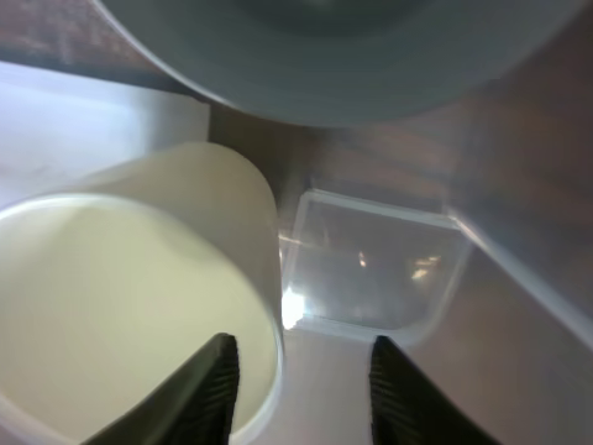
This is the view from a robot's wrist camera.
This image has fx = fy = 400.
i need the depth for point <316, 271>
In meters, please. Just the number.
0.186
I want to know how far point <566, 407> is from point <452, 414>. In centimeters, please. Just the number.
21.5
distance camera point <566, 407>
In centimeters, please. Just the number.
22.2
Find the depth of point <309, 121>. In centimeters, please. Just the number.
8.6
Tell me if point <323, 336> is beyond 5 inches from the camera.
yes
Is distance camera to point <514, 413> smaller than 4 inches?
no
